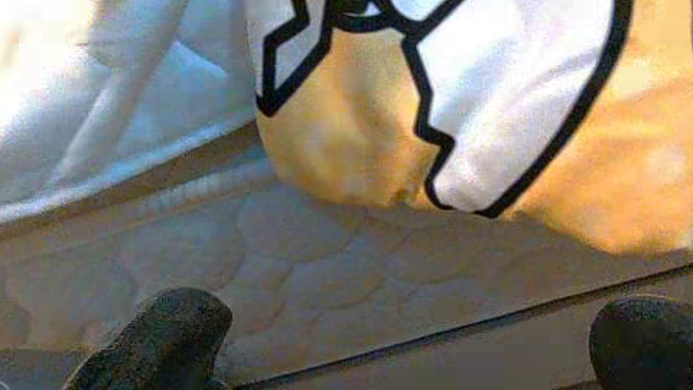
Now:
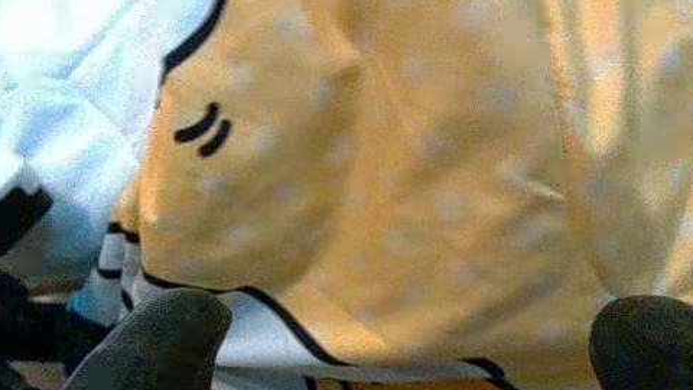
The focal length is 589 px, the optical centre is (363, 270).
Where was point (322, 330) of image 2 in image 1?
hidden
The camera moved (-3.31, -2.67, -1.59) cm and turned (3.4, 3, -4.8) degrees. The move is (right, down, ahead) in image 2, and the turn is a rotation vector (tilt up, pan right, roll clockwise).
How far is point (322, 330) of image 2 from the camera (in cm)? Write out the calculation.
In image 1: hidden, so can't triangulate
Estimated depth ≈ 26.3 cm
